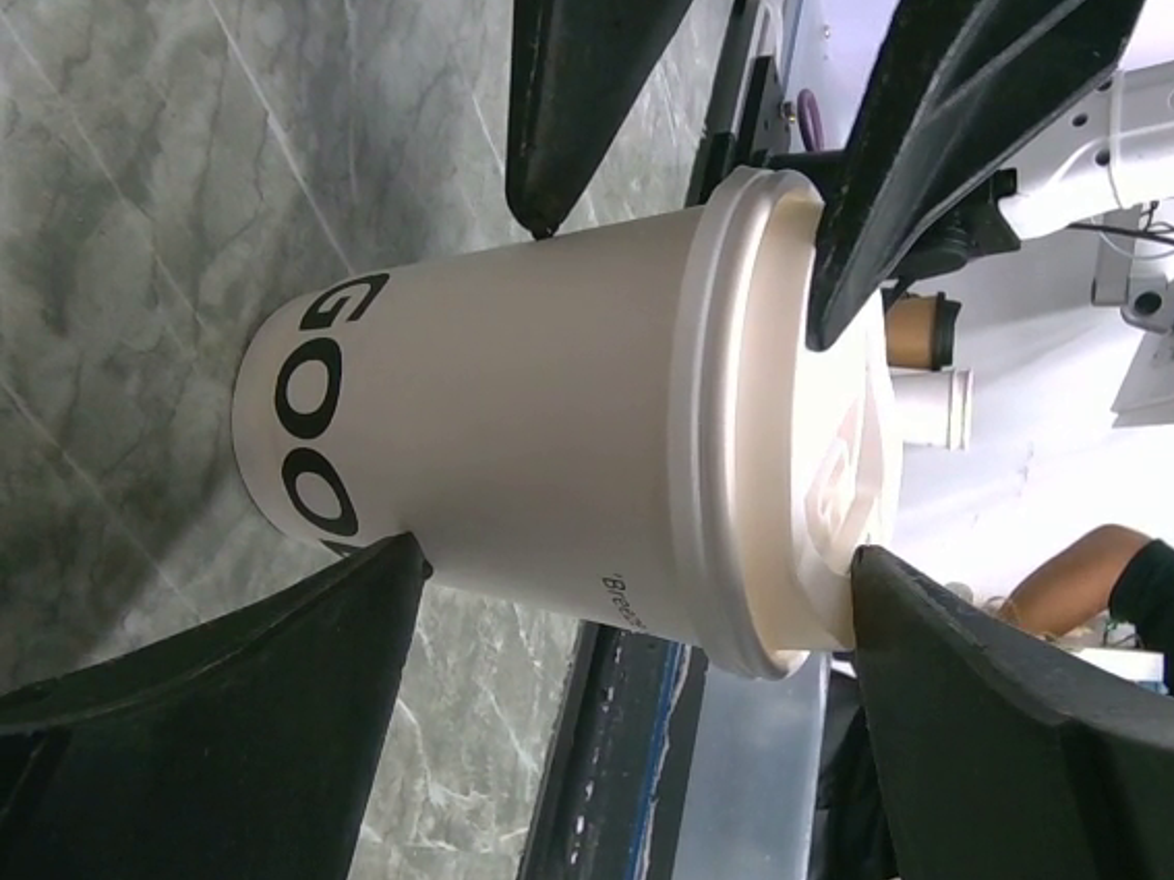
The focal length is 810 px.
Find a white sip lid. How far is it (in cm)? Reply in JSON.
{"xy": [794, 462], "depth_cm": 11.7}
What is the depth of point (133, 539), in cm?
14.5
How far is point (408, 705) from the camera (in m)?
0.219
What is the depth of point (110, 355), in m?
0.140
